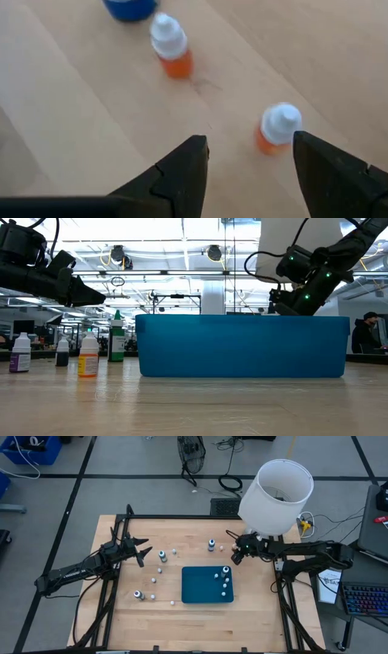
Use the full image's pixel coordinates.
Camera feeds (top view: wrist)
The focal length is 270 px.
> How big is the gap between the gripper tips and the orange white-capped bottle at (274, 129)? In metres, please.
around 0.018m
